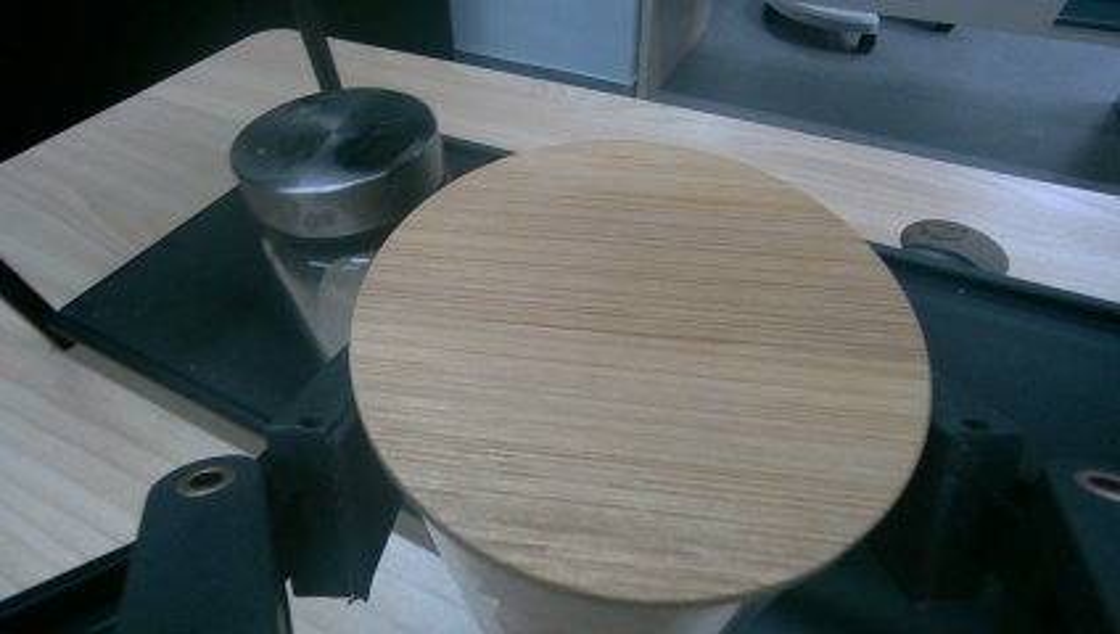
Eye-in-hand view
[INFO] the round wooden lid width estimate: 2.6 in.
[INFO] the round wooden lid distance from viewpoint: 2.6 in.
